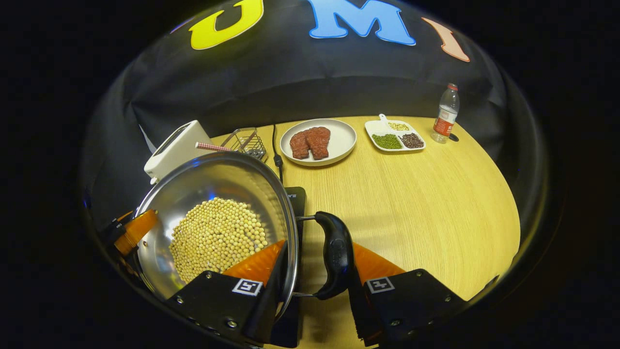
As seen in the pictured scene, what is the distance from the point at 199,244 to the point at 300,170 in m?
0.29

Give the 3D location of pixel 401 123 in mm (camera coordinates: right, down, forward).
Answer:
(311, -214, 434)

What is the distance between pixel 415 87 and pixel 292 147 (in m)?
0.50

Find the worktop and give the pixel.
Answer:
(411, 203)

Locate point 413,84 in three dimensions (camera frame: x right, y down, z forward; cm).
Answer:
(36.1, -37.5, 35.1)

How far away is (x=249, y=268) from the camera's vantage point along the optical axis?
0.08 m

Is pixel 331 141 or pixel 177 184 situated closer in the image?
pixel 177 184

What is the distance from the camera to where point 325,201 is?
0.32 m

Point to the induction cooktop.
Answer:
(295, 203)

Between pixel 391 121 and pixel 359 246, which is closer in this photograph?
pixel 359 246

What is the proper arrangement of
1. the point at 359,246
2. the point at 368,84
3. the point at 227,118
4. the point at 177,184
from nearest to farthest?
the point at 359,246
the point at 177,184
the point at 368,84
the point at 227,118

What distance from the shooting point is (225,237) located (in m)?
0.17

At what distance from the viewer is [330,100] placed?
0.46 m

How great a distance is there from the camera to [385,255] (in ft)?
0.70

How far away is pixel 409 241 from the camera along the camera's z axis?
0.22m

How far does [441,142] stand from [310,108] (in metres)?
0.46

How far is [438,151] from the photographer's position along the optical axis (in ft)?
1.11

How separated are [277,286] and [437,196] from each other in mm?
354

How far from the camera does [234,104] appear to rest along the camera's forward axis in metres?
0.45
